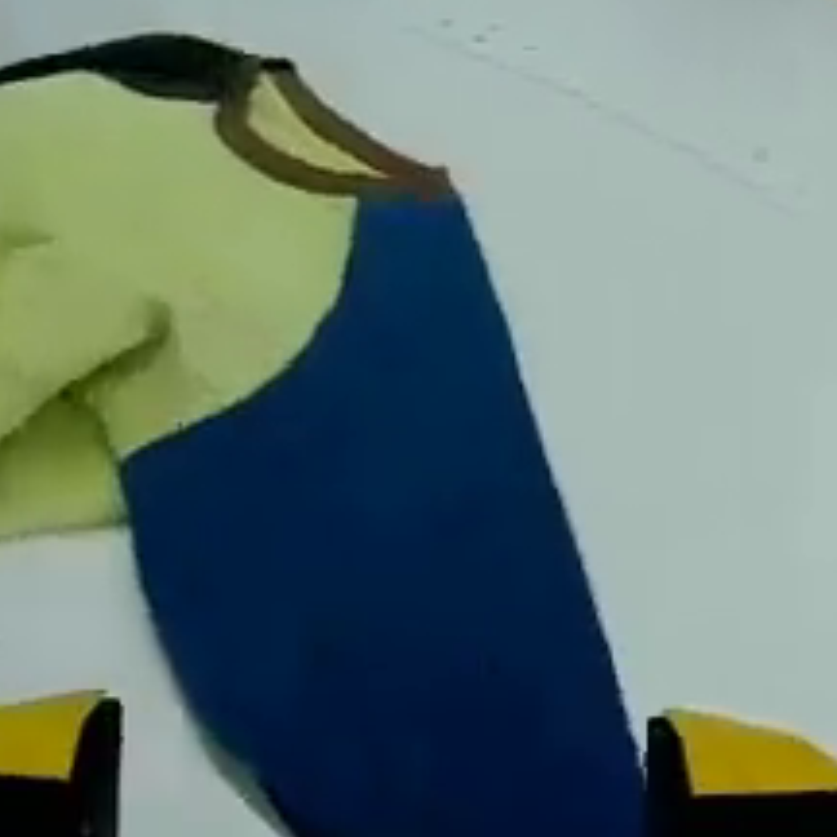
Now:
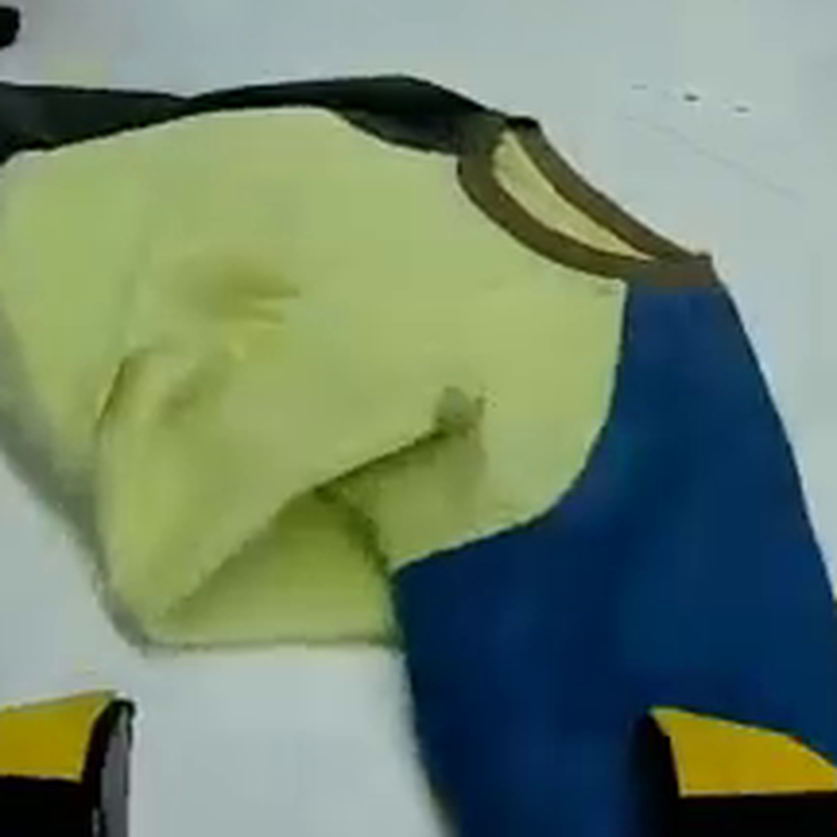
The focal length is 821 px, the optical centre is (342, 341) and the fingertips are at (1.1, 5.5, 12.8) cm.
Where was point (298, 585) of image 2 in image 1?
[46, 480]
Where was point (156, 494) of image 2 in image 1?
out of view
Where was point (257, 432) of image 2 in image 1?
[10, 352]
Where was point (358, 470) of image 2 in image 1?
[90, 376]
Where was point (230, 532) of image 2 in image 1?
out of view
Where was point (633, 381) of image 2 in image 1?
[356, 284]
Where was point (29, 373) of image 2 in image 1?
out of view
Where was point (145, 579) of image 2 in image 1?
out of view
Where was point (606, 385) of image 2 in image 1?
[331, 289]
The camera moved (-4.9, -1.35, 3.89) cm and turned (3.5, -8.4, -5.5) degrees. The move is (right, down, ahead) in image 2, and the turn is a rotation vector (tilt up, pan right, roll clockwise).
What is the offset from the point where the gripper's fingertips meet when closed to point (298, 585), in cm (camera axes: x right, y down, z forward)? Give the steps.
Same point in image 1: (46, 480)
Lens distortion: too large to triangulate
Depth by eye ≈ 21.4 cm
Right of the camera ≈ -1.2 cm
Down from the camera ≈ 6.6 cm
From the fingertips = (right, down, depth) - fingertips = (-1.2, 6.6, 21.4) - (1.1, 5.5, 12.8) = (-2.3, 1.1, 8.6) cm
Is that point where the fingertips would close? no
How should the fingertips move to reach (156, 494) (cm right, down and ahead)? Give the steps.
Same point in image 1: out of view, so can't triangulate
Depth by eye ≈ 22.0 cm
Right of the camera ≈ -5.1 cm
Down from the camera ≈ 4.2 cm
From the fingertips = (right, down, depth) - fingertips = (-5.1, 4.2, 22.0) - (1.1, 5.5, 12.8) = (-6.2, -1.3, 9.2) cm
Is that point where the fingertips would close? no
